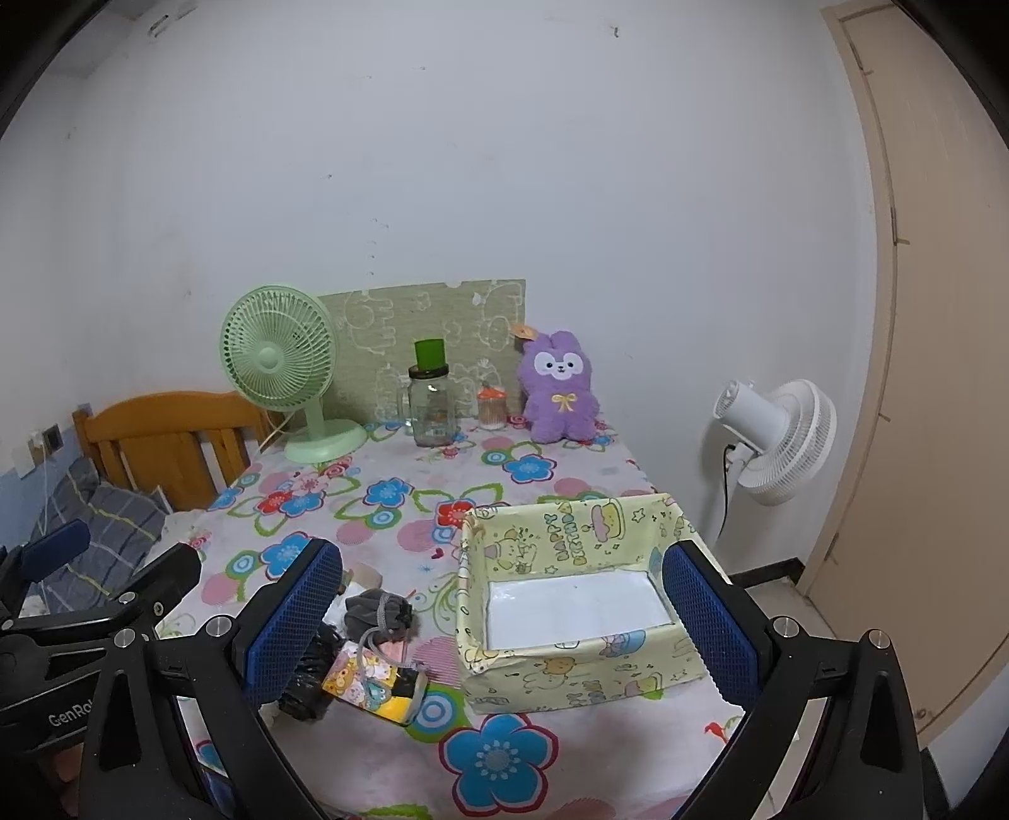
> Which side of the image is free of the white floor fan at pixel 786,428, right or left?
Left.
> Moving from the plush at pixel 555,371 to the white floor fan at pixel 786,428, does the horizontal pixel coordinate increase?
Yes.
